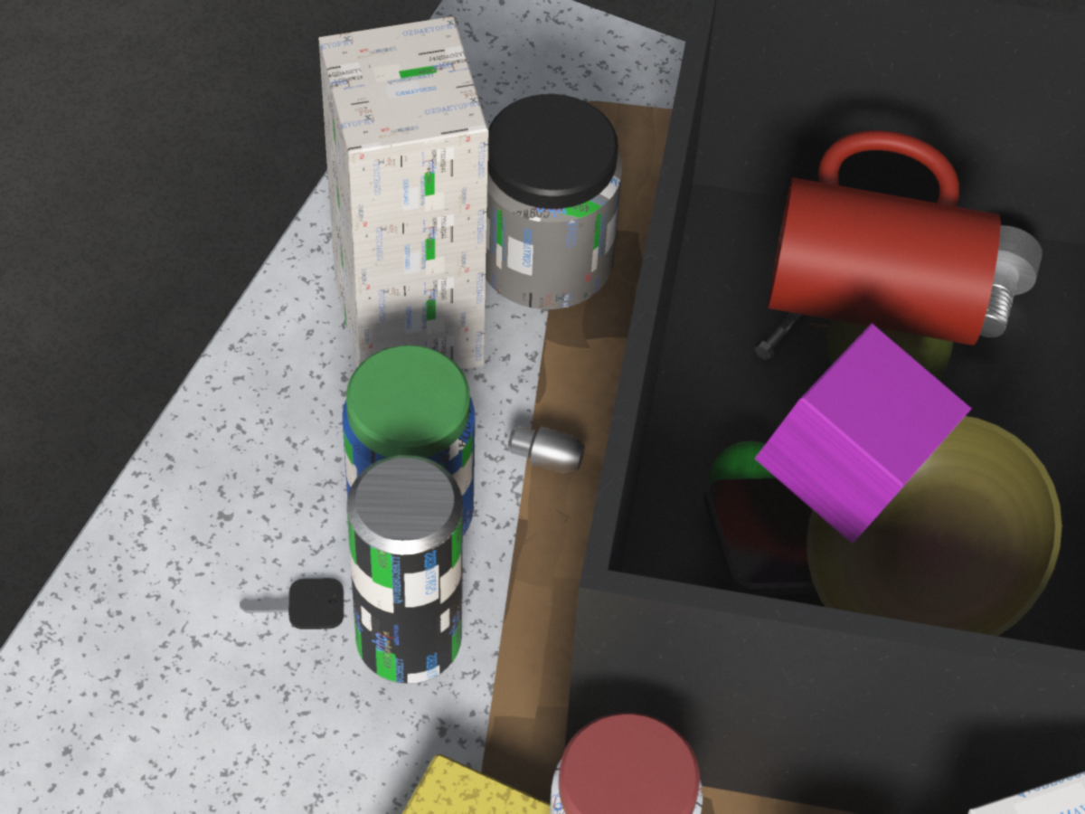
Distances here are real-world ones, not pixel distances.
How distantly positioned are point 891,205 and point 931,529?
162 mm

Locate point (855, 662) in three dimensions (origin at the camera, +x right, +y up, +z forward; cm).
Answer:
(13.6, -11.1, 105.1)

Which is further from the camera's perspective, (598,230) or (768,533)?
(598,230)

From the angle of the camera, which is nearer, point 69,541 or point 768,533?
point 768,533

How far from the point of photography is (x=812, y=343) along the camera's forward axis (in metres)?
1.323

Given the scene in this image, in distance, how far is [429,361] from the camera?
3.870ft

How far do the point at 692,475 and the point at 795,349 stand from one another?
0.332 feet

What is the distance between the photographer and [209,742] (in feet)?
3.881

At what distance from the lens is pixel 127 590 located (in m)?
1.229

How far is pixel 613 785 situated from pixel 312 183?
1.282m

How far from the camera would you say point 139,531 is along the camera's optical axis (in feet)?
4.096

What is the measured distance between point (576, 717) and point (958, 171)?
39.9 cm

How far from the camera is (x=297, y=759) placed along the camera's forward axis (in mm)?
1179

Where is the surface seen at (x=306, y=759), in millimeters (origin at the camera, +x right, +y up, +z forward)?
(-115, -171, 1179)

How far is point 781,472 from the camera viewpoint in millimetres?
1146

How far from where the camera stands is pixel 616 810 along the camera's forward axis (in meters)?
1.033

